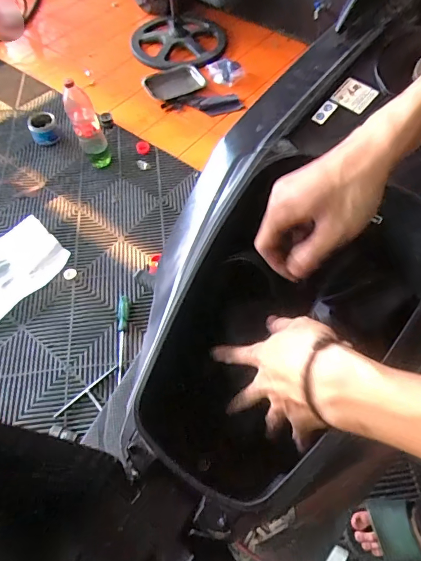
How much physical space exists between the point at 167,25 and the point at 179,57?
146 millimetres

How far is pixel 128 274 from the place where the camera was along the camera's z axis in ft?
3.96

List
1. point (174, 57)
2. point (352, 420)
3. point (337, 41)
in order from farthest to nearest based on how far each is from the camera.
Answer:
point (174, 57), point (337, 41), point (352, 420)

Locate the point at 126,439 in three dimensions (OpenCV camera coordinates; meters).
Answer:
(-0.083, 0.157, 0.389)

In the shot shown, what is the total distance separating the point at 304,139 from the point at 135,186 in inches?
41.06

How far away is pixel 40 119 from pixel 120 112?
0.30 m

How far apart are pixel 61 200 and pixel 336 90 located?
1.14 metres

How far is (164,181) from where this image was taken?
139.7 centimetres

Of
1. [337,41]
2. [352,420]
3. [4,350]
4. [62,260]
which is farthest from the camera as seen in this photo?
[62,260]

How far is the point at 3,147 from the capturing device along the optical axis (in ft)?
5.03

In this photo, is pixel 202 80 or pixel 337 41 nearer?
pixel 337 41

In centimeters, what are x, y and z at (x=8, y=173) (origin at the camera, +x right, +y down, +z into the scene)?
(-73.5, -38.9, 142.6)

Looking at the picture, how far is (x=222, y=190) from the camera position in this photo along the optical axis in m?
0.46

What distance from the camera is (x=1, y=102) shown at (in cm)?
160.2

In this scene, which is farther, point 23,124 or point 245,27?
point 245,27

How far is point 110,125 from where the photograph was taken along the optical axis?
1525 millimetres

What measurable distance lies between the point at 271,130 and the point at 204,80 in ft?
4.58

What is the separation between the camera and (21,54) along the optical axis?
2008mm

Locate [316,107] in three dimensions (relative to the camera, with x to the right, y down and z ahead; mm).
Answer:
(122, -200, 453)

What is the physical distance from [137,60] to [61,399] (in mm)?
1607

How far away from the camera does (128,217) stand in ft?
4.36

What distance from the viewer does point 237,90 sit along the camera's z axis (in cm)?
168.5

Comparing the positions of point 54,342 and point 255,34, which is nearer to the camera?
point 54,342
